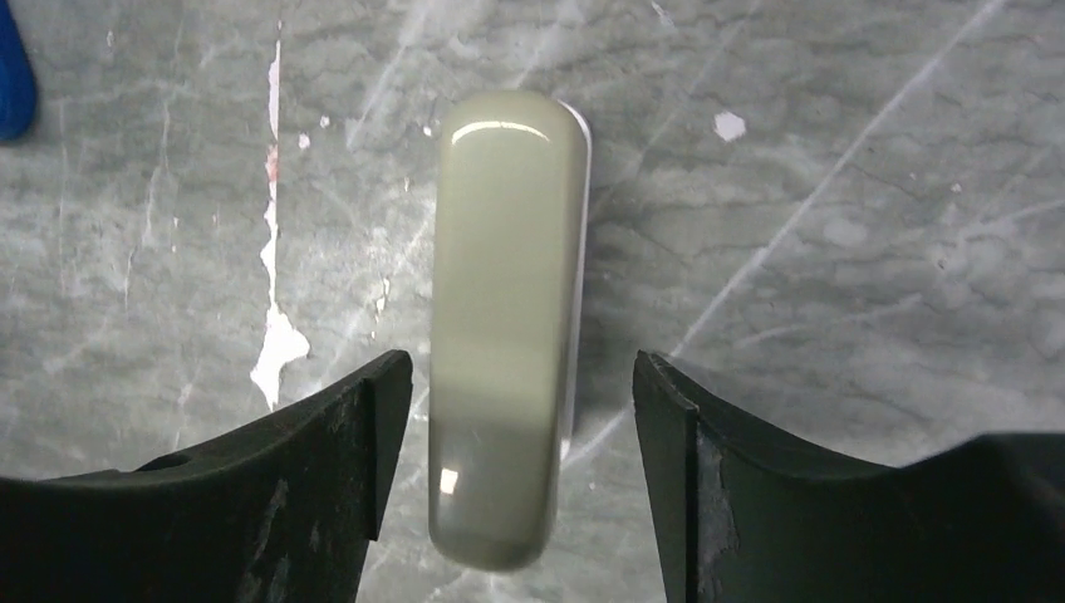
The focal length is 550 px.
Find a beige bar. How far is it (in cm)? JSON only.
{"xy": [509, 251], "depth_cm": 10.7}
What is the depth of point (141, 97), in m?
0.15
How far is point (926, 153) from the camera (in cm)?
12.7
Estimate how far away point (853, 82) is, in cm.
12.4
